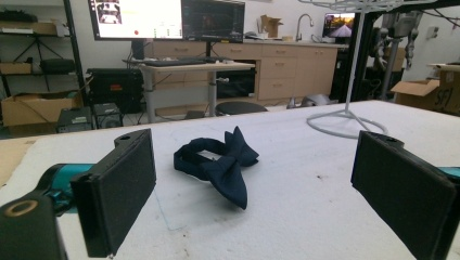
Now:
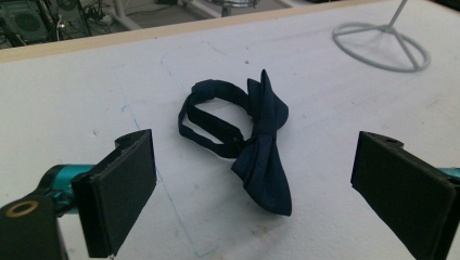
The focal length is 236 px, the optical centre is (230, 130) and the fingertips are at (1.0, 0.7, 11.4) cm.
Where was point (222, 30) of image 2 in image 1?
[220, 120]
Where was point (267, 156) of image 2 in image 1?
[229, 166]
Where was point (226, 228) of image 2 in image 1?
[195, 216]
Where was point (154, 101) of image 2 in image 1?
[160, 152]
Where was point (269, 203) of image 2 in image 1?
[228, 192]
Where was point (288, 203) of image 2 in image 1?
[244, 195]
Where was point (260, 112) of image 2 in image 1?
[230, 147]
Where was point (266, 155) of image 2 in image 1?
[228, 165]
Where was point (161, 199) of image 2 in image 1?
[150, 200]
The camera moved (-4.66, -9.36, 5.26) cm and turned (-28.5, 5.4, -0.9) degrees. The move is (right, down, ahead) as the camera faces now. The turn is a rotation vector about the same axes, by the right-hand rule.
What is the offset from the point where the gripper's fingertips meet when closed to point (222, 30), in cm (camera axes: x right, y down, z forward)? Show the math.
Match in image 1: (220, 120)
Lens distortion: small
With the camera's turn undone = (220, 120) rotated by (28.5, -5.4, 0.9) degrees = (195, -13)
Shift in y = -13 - 30 = -43 px
Pixels from centre = -13 - 130 = -143 px
Depth = (focal length * move down - pixels from centre * move ahead) / shift = (236 * (-9.36) - (-143) * 5.26) / (-43) = (-2208.96 - (-752.18)) / (-43) = -1456.78 / (-43) = 33.9 cm
Right of the camera: about -1.0 cm
Down from the camera: about -14.4 cm
Offset = (right, down, depth) - fingertips = (-1.0, -14.4, 33.9) - (1.0, 0.7, 11.4) = (-2.0, -15.1, 22.5) cm
Would closing now pinch that exact spot? no
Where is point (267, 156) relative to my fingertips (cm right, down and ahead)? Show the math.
Match in image 1: (229, 166)
Lens distortion: small
With the camera's turn undone = (229, 166) rotated by (28.5, -5.4, 0.9) degrees = (206, 44)
Shift in y = 44 - 156 = -112 px
Pixels from centre = 44 - 130 = -86 px
Depth = (focal length * move down - pixels from centre * move ahead) / shift = (236 * (-9.36) - (-86) * 5.26) / (-112) = (-2208.96 - (-452.36)) / (-112) = -1756.6 / (-112) = 15.7 cm
Right of the camera = (x - centre x) * depth / focal length = (267 - 230) * 15.7 / 236 = 2.5 cm
Down from the camera = (y - centre y) * depth / focal length = (156 - 130) * 15.7 / 236 = 1.7 cm
Offset = (right, down, depth) - fingertips = (2.5, 1.7, 15.7) - (1.0, 0.7, 11.4) = (1.5, 1.0, 4.3) cm
Would closing now pinch that exact spot? no
